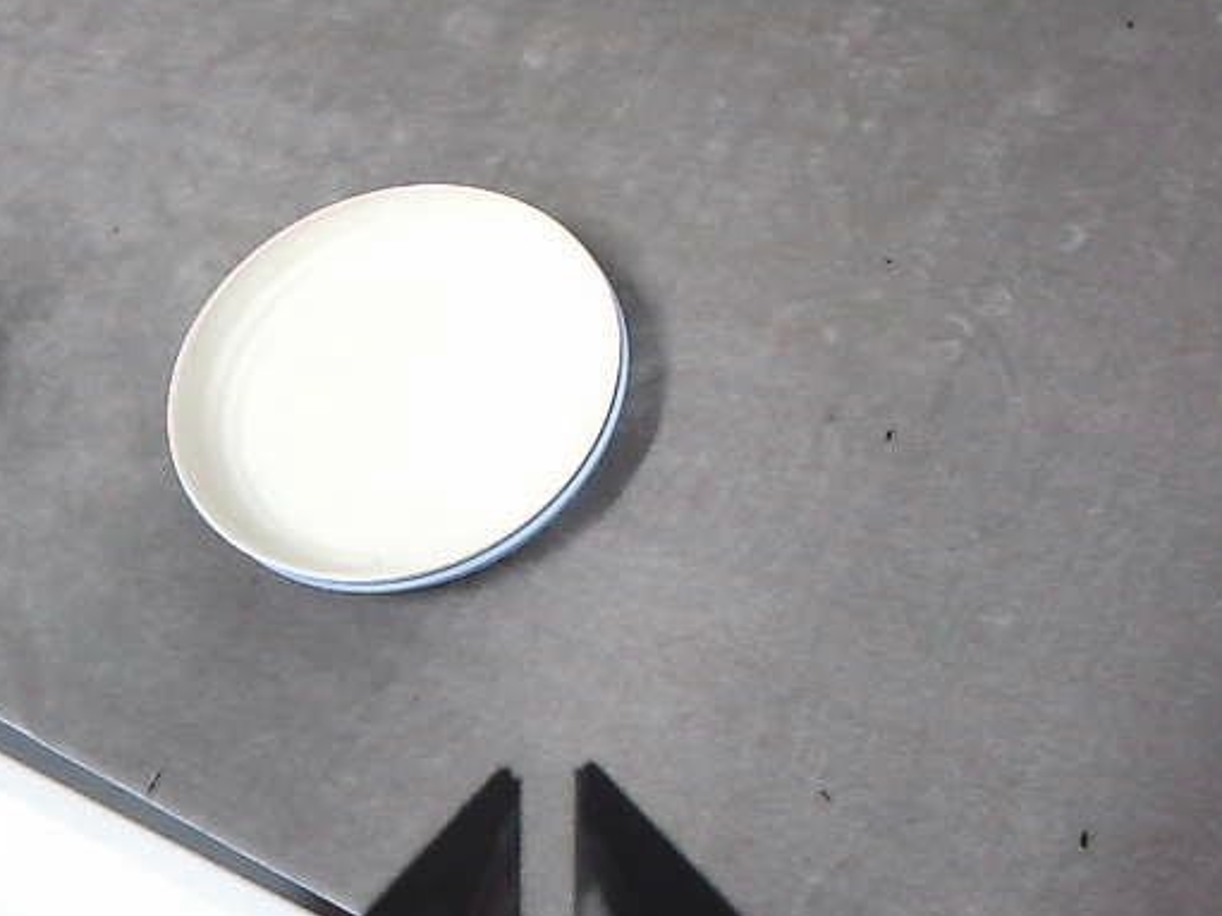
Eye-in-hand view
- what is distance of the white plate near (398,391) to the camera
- Estimated at 48.6 cm.
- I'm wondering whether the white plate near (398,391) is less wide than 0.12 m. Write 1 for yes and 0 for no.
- 0
